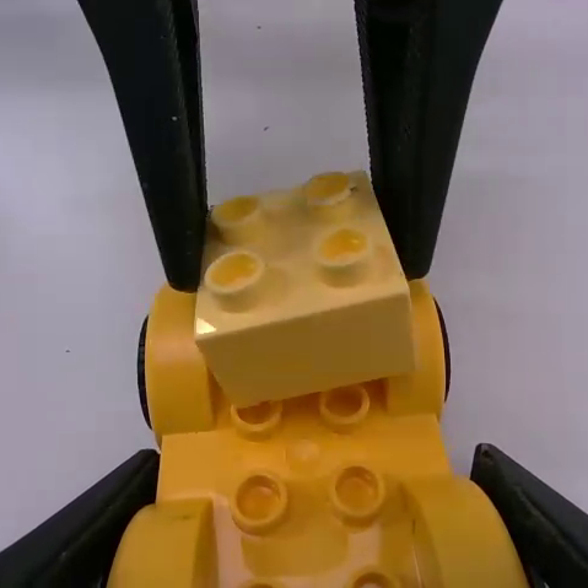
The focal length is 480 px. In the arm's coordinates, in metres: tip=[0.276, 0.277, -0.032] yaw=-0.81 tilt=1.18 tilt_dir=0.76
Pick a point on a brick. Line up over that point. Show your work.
Brick: pixel (302, 295)
Spot straight below the gripper: (316, 475)
Error right in the picture ≈ -0.002 m
Error up in the picture ≈ 0.014 m
Picture right, in the arm's axes = (cos(yaw), sin(yaw)) = (cos(-0.81), sin(-0.81)) = (0.689, -0.724)
Picture up, in the arm's axes = (-sin(yaw), cos(yaw)) = (0.724, 0.689)
Move = error right · picture right + error up · picture up = -0.002 · (0.689, -0.724) + 0.014 · (0.724, 0.689) = (0.009, 0.011) m
Target = tip + move = (0.276, 0.277) + (0.009, 0.011) = (0.285, 0.288) m
Length of the move = √(0.009² + 0.011²) = 0.014 m
Already lined up (within 0.02 m)? 0.014 < 0.02, so yes
